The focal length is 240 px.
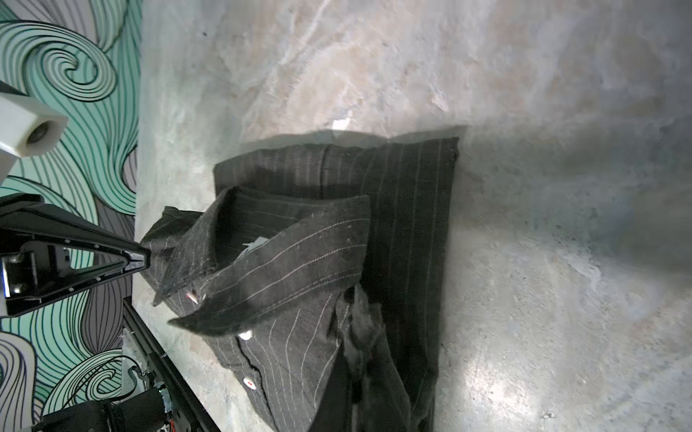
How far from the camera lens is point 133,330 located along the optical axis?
0.558 meters

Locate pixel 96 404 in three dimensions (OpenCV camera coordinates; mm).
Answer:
(-392, 271, 368)

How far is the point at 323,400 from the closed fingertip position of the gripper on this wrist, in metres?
0.029

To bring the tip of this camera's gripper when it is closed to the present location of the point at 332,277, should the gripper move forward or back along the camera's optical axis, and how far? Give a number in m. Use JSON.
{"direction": "forward", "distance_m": 0.023}

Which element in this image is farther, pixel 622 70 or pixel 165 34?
pixel 165 34

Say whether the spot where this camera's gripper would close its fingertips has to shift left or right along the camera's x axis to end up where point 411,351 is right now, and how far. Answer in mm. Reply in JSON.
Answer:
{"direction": "right", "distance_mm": 37}

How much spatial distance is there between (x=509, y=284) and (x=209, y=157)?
37.7 cm

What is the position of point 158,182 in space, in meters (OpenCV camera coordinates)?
(-0.374, -0.054, 0.461)

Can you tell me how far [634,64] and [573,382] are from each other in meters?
0.150

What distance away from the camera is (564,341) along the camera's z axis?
12.9cm

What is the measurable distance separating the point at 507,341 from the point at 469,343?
22 millimetres

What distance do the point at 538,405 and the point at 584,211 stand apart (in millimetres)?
103

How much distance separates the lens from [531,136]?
5.35 inches

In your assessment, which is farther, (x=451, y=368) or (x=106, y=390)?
(x=106, y=390)

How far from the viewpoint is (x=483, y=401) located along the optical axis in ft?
0.495

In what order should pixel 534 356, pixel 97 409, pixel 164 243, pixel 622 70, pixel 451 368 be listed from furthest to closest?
1. pixel 97 409
2. pixel 164 243
3. pixel 451 368
4. pixel 534 356
5. pixel 622 70

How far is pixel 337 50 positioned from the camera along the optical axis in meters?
0.212

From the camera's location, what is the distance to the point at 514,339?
0.142 metres

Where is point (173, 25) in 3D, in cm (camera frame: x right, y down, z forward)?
(-30.7, -29.6, 40.8)

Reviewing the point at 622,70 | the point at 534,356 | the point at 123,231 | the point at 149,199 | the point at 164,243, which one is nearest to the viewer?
the point at 622,70

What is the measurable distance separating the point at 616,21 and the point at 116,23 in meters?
0.783

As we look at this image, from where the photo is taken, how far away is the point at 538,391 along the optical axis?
5.33 inches

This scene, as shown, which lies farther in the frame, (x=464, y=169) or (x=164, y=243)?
(x=164, y=243)

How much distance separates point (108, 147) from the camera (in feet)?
1.738

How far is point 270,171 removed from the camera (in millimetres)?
237

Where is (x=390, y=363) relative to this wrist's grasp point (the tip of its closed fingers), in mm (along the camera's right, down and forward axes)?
(13, -2, -11)

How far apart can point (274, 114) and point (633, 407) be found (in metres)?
0.323
